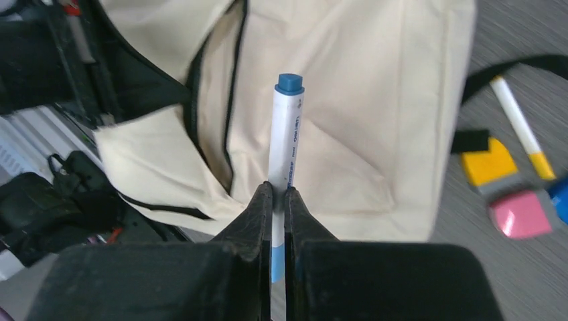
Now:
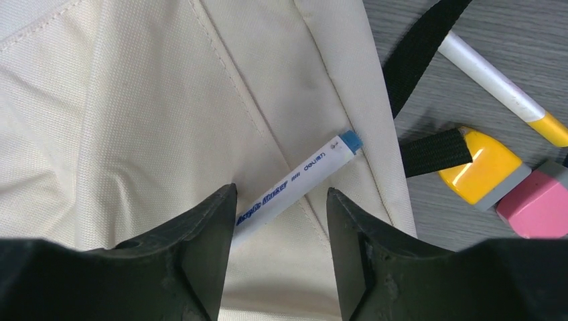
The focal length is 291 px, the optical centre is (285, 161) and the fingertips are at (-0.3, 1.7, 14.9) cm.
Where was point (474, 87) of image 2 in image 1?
[504, 120]
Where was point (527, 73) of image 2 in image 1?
[539, 125]
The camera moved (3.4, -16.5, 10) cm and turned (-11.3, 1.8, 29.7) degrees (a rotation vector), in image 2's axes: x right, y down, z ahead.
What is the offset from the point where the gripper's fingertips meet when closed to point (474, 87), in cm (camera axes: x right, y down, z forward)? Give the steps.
Match in image 1: (504, 120)
Lens distortion: small
With the camera's turn undone = (504, 120) rotated by (11.3, -1.8, -29.7) degrees = (442, -47)
Disparity in y = -47 − 87 = -134 px
Pixels from centre = -47 − 161 = -208 px
Depth = (focal length × move down − pixels from centre × move ahead) / disparity = (291 × (-16.5) − (-208) × 10) / (-134) = (-4801.5 − (-2080)) / (-134) = -2721.5 / (-134) = 20.3 cm
Right of the camera ≈ 13.4 cm
Down from the camera ≈ -5.2 cm
From the fingertips = (right, down, depth) − fingertips = (13.4, -5.2, 20.3) − (-0.3, 1.7, 14.9) = (13.7, -6.9, 5.4) cm
Is that point where the fingertips would close? no
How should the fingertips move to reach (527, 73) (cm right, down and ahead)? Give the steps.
Match in image 1: (539, 125)
Lens distortion: small
With the camera's turn undone = (539, 125) rotated by (11.3, -1.8, -29.7) degrees = (477, -61)
Disparity in y = -61 − 73 = -134 px
Pixels from centre = -61 − 161 = -222 px
Depth = (focal length × move down − pixels from centre × move ahead) / disparity = (291 × (-16.5) − (-222) × 10) / (-134) = (-4801.5 − (-2220)) / (-134) = -2581.5 / (-134) = 19.3 cm
Right of the camera ≈ 16.3 cm
Down from the camera ≈ -6.0 cm
From the fingertips = (right, down, depth) − fingertips = (16.3, -6.0, 19.3) − (-0.3, 1.7, 14.9) = (16.6, -7.7, 4.4) cm
Is that point where the fingertips would close? no
